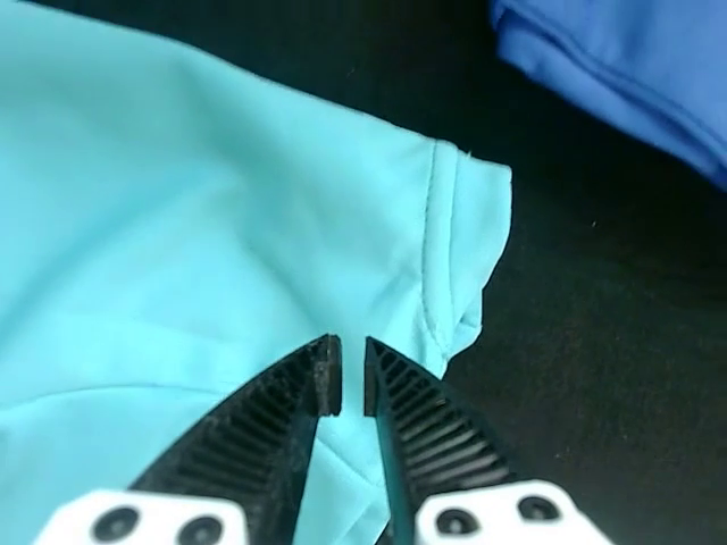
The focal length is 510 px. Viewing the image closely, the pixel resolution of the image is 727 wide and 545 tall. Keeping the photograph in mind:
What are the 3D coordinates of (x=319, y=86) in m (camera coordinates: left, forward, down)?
(0.014, 0.183, -0.063)

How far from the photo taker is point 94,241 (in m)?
0.17

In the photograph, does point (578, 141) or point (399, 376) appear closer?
point (399, 376)

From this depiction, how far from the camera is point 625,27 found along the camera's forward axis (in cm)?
14.4

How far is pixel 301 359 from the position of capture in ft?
0.39

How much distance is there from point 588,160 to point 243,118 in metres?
0.13

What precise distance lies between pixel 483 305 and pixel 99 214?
137 millimetres

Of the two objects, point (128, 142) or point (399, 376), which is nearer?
point (399, 376)

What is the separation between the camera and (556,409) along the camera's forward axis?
19.9cm

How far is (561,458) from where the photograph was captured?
0.20 metres

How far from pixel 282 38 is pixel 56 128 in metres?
0.08

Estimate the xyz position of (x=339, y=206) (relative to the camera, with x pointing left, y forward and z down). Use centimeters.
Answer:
(0.6, 17.0, -2.0)

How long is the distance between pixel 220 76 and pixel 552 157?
0.398ft

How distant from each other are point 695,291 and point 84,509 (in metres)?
0.22

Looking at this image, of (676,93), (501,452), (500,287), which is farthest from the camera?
(500,287)

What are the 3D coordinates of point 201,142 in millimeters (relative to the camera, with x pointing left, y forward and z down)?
(52, 172, -41)

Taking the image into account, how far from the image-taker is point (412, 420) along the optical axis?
0.10 meters

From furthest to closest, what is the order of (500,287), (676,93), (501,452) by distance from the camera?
(500,287) → (676,93) → (501,452)

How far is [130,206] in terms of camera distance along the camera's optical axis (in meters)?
0.17

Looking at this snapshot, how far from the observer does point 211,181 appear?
172 mm

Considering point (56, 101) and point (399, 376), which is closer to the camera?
point (399, 376)

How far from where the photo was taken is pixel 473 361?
194 mm

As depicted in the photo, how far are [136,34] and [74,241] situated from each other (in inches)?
2.79
